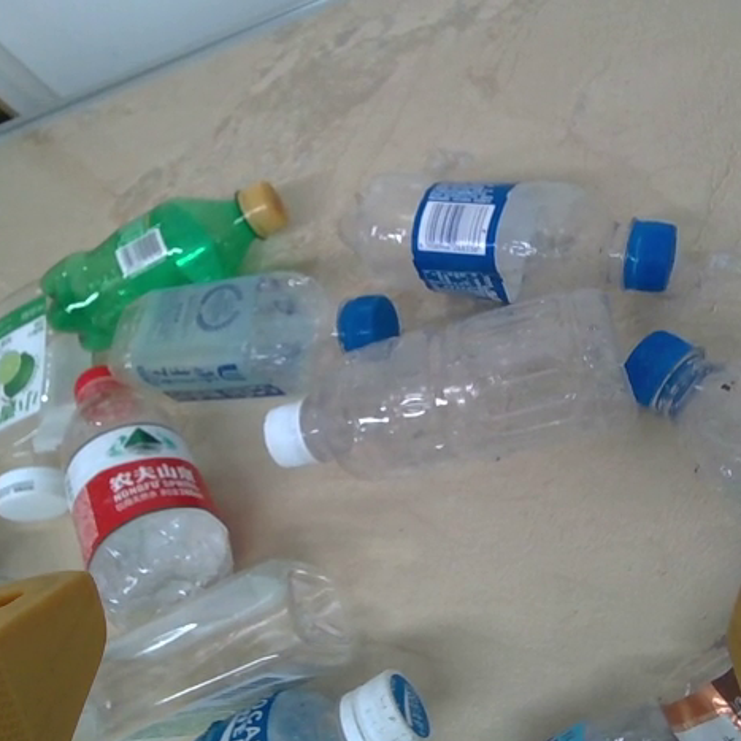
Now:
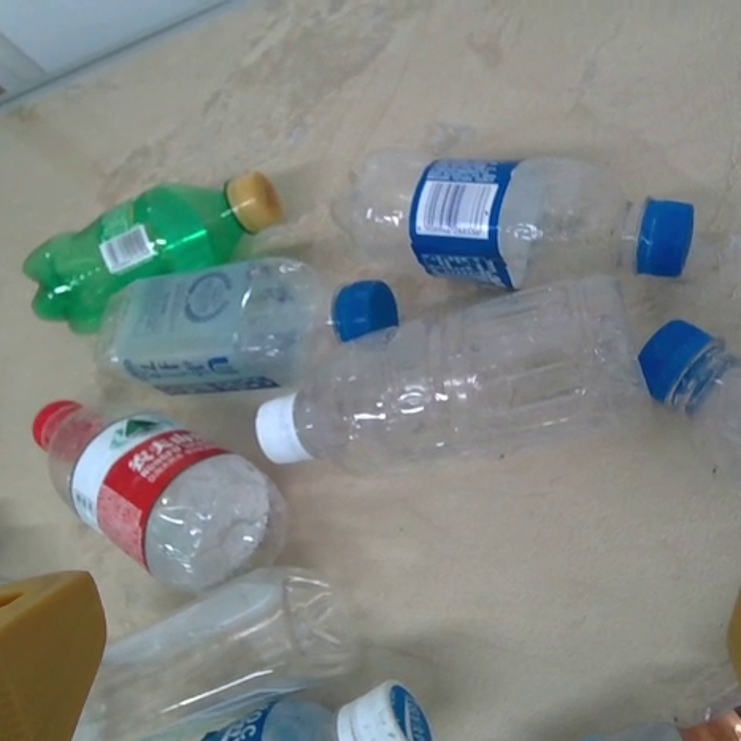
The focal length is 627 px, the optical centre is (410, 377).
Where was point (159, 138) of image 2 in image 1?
[170, 161]
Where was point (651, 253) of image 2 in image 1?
[637, 269]
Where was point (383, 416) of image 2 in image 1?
[386, 420]
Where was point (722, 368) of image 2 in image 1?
[702, 375]
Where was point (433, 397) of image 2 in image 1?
[434, 402]
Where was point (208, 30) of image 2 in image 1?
[219, 60]
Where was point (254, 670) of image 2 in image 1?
[261, 655]
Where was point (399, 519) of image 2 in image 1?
[398, 521]
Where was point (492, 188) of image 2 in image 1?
[489, 208]
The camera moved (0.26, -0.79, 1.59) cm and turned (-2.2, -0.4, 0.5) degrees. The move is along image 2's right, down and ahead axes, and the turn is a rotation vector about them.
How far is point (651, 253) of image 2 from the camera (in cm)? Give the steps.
Match in image 1: (637, 269)
Lens distortion: small
With the camera's turn undone = (637, 269) rotated by (2.2, 0.4, -0.5) degrees = (643, 242)
Disparity in y = 242 − 253 = -11 px
Pixels from centre = 242 − 377 = -135 px
Depth = (focal length × move down − pixels from centre × move ahead) ÷ disparity = (627 × (-0.79) − (-135) × 1.59) ÷ (-11) = (-495.33 − (-214.65)) ÷ (-11) = -280.68 ÷ (-11) = 25.5 cm
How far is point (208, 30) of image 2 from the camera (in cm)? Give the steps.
Match in image 1: (219, 60)
Lens distortion: small
With the camera's turn undone = (219, 60) rotated by (2.2, 0.4, -0.5) degrees = (217, 32)
Disparity in x = 217 − 208 = 9 px, too small to triangulate
Estimated depth ≈ 49.8 cm
